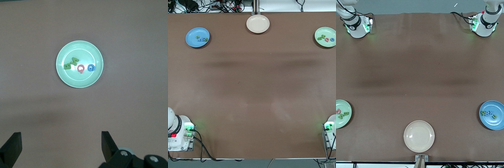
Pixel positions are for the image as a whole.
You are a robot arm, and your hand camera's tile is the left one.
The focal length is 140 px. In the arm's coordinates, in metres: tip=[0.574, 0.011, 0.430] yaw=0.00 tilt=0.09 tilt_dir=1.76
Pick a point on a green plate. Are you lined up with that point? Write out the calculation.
Green plate: at (78, 78)
Spot straight below the gripper: (69, 95)
Error right in the picture ~ 0.042 m
Error up in the picture ~ 0.074 m
Picture right, in the arm's axes = (cos(yaw), sin(yaw)) = (cos(0.00), sin(0.00)) = (1.000, 0.000)
Picture up, in the arm's axes = (-sin(yaw), cos(yaw)) = (0.000, 1.000)
Move = error right * picture right + error up * picture up = 0.042 * (1.000, 0.000) + 0.074 * (0.000, 1.000) = (0.042, 0.074) m
Target = tip + move = (0.574, 0.011) + (0.042, 0.074) = (0.616, 0.085) m
Length of the move = sqrt(0.042**2 + 0.074**2) = 0.085 m
Lined up (within 0.02 m)? 0.085 >= 0.02, so no
